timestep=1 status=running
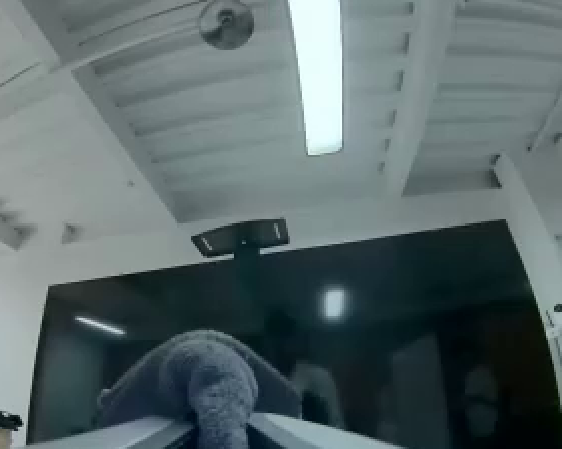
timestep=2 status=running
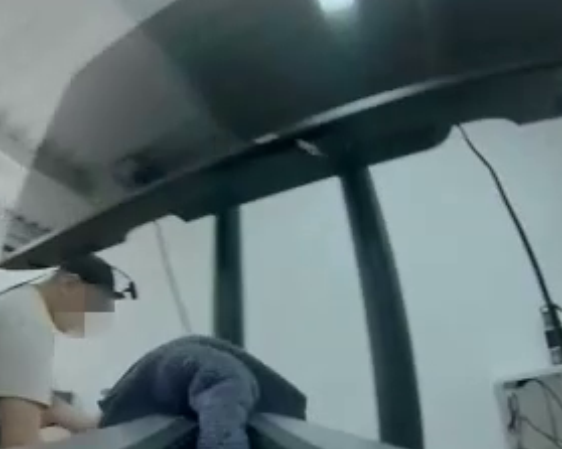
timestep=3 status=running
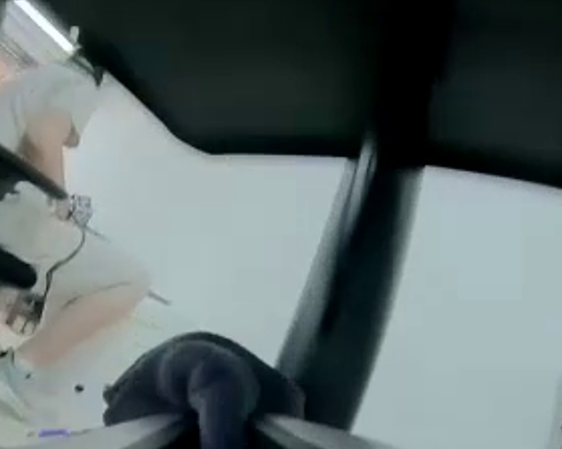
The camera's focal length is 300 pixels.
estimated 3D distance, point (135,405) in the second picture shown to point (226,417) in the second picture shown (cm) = 4.1
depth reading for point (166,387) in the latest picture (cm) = 9.4
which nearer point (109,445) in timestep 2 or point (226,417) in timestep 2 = point (109,445) in timestep 2
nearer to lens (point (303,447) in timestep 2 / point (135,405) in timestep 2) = point (303,447) in timestep 2
